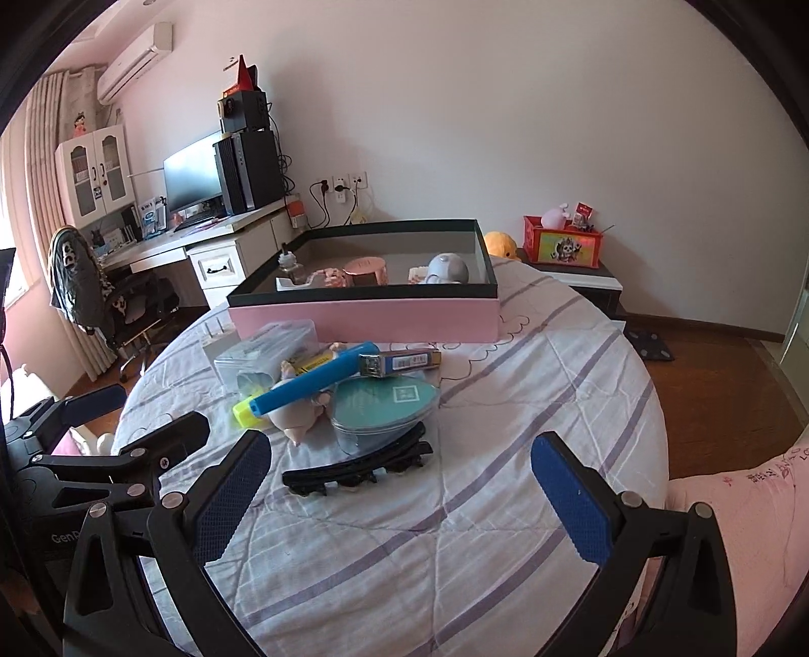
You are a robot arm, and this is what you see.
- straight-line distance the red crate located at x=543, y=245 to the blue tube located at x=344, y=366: 1207 millimeters
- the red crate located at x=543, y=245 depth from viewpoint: 1139 millimeters
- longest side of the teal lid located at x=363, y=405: 65 millimeters
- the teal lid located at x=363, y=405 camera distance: 194 millimeters
